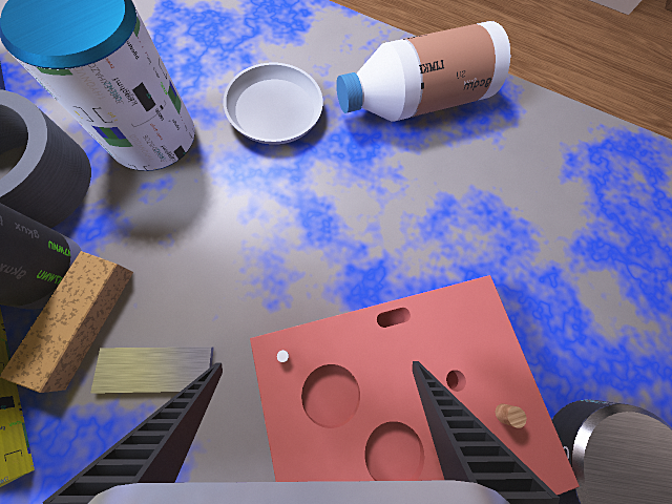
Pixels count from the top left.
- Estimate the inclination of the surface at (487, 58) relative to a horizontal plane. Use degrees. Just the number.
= 38
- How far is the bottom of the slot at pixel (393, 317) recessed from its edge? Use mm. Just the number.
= 14
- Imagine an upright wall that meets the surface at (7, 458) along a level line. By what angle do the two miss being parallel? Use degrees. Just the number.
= 0
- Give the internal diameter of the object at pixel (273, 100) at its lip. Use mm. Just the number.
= 84
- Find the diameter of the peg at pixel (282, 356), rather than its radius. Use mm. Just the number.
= 7
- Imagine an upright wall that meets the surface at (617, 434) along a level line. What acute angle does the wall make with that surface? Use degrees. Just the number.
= 90
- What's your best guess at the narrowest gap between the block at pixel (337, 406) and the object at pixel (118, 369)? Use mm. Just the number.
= 33
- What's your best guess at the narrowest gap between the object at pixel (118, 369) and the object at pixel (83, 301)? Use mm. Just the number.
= 9
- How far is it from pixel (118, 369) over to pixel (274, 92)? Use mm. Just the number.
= 265
